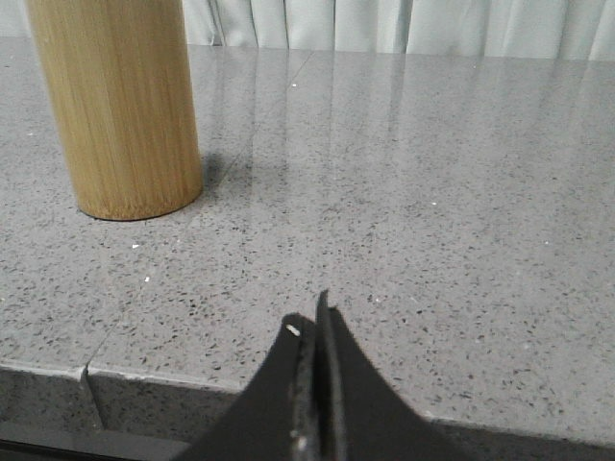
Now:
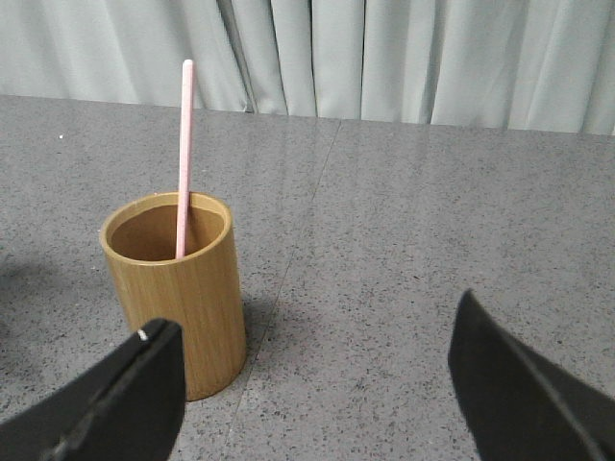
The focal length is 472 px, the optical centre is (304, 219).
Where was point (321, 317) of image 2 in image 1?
[289, 165]
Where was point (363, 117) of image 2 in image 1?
[337, 47]
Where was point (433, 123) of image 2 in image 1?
[409, 52]
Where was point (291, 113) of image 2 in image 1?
[261, 45]
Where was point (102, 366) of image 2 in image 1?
on the gripper
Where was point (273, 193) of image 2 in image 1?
[239, 91]
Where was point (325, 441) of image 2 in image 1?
[291, 247]
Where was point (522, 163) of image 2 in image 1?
[500, 75]
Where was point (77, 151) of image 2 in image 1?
[27, 65]
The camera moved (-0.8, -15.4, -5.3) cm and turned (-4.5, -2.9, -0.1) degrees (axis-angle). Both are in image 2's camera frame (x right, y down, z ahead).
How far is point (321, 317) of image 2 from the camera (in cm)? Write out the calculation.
Match in image 1: (289, 165)
Lens distortion: small
Corrected for the turn = (289, 165) rotated by (4.5, 2.9, 0.1) degrees = (313, 127)
Shift in y = 127 − 317 = -190 px
Pixels from centre = 127 − 219 = -92 px
Depth = (focal length × move down − pixels from centre × move ahead) ÷ shift = (472 × (-15.4) − (-92) × (-5.3)) ÷ (-190) = (-7268.8 − 487.6) ÷ (-190) = -7756.4 ÷ (-190) = 40.8 cm
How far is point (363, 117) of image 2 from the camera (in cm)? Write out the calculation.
Match in image 1: (337, 47)
Lens distortion: small
Corrected for the turn = (337, 47) rotated by (4.5, 2.9, 0.1) degrees = (363, 3)
Shift in y = 3 − 117 = -114 px
Pixels from centre = 3 − 219 = -216 px
Depth = (focal length × move down − pixels from centre × move ahead) ÷ shift = (472 × (-15.4) − (-216) × (-5.3)) ÷ (-114) = (-7268.8 − 1144.8) ÷ (-114) = -8413.6 ÷ (-114) = 73.8 cm
